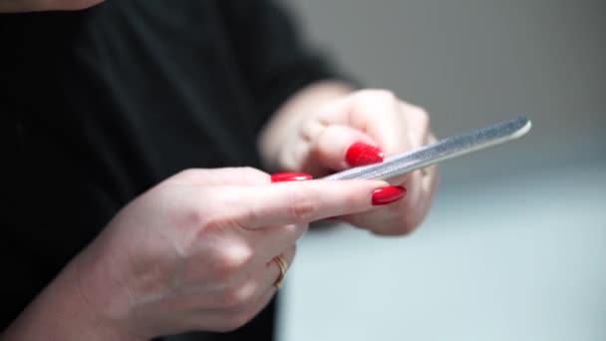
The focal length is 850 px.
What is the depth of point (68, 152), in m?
0.542
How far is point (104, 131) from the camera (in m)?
0.563
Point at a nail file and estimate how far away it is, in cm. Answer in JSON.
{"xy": [439, 151], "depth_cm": 46.2}
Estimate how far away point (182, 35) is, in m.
0.636
